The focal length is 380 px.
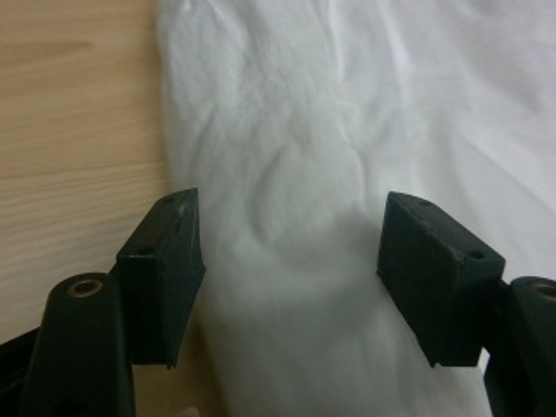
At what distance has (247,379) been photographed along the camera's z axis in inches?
3.90

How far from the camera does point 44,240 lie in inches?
4.84

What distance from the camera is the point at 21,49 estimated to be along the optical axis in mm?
156

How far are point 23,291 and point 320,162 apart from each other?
10.9cm

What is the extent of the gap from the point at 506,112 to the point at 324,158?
0.406ft

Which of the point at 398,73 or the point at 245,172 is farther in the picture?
the point at 398,73

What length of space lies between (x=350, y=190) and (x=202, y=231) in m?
0.06

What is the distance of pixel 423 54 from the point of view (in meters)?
0.21

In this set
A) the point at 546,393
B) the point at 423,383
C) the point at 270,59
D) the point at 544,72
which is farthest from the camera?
the point at 544,72

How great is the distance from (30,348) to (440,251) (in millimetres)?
80

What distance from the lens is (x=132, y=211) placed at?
13.5 centimetres

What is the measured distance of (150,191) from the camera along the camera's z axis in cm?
14.0

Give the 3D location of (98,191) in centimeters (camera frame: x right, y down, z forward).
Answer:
(-6.6, -0.6, 13.5)

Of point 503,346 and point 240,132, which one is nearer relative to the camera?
point 503,346

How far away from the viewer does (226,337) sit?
104 mm

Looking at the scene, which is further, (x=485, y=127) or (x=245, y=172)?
(x=485, y=127)

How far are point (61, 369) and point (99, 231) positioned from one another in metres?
0.09

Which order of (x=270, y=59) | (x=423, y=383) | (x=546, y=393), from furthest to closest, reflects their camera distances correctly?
(x=270, y=59) > (x=423, y=383) > (x=546, y=393)

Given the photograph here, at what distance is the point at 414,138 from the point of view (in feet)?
0.59

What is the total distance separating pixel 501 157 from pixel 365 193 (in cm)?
8.9

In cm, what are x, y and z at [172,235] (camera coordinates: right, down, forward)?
(-2.3, 0.6, 8.0)

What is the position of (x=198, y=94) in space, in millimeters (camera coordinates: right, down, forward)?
(-31, -45, 146)

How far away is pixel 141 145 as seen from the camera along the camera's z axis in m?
0.15
